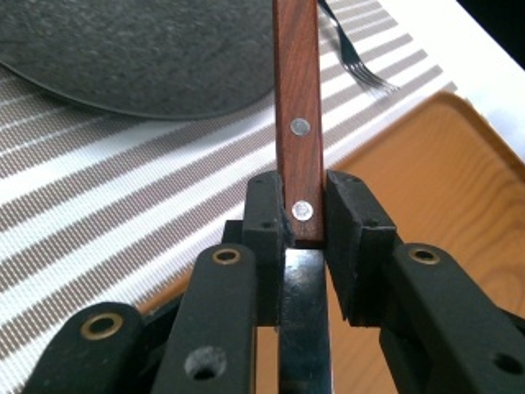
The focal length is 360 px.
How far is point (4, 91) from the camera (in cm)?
17.6
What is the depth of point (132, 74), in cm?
19.6
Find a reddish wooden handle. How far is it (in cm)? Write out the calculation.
Pixel: (297, 94)
Edge pixels: (275, 124), (321, 122)
Span in pixels = √((321 - 275)² + (124 - 122)²) = 46 px
Actual span ≈ 1.3 cm
Depth = focal length × actual span / span in pixels = 360 × 1.3 / 46 = 10.2 cm
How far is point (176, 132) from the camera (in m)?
0.206
